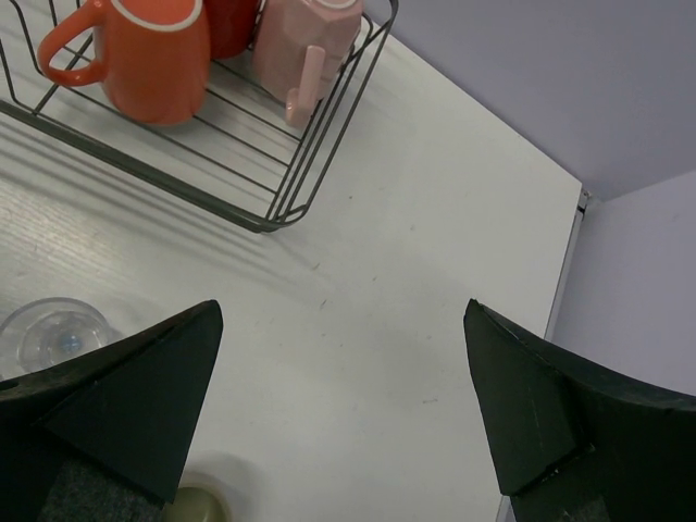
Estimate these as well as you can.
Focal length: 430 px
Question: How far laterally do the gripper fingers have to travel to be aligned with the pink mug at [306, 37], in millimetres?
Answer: left: 36 mm

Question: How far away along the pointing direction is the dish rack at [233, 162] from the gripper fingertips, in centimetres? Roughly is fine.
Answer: roughly 24 cm

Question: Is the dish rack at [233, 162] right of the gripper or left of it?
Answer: left

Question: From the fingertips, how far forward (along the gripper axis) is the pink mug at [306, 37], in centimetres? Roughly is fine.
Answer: roughly 26 cm

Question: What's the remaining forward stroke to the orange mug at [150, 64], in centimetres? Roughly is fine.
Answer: roughly 20 cm

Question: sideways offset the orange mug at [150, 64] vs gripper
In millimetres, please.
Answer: left: 137 mm

